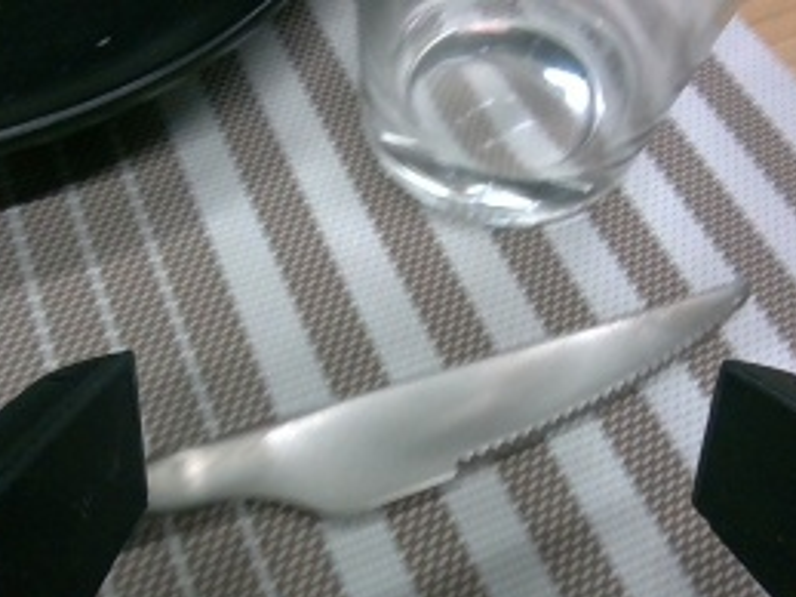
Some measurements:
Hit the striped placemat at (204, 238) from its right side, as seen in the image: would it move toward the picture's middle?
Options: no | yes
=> no
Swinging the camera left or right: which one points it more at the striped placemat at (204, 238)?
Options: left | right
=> left
